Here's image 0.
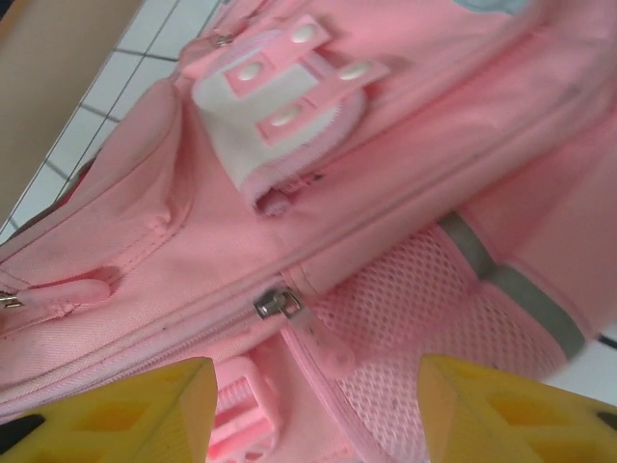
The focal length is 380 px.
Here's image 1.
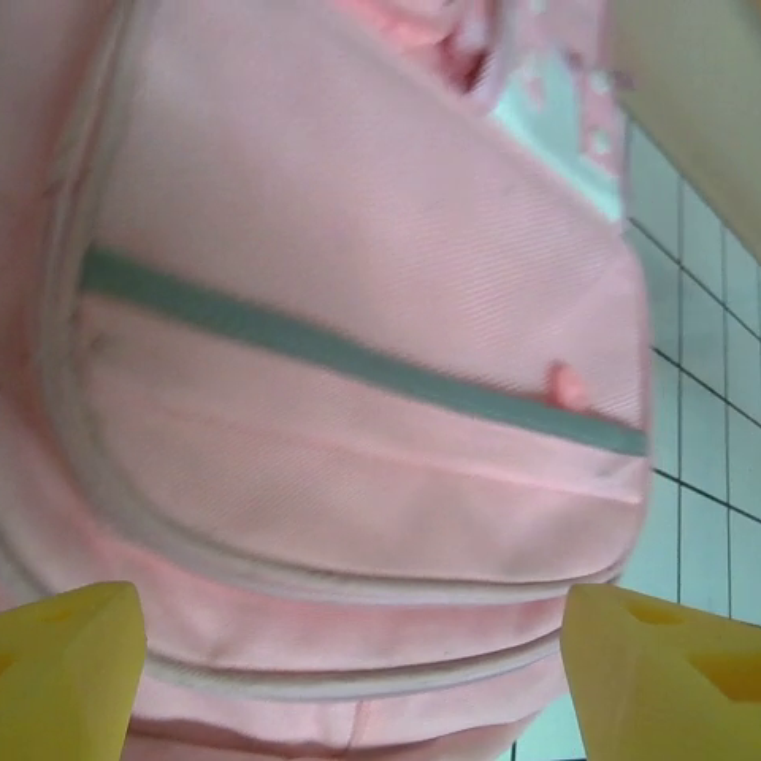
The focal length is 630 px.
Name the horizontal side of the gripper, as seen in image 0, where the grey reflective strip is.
right
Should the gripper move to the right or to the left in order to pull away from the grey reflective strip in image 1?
right
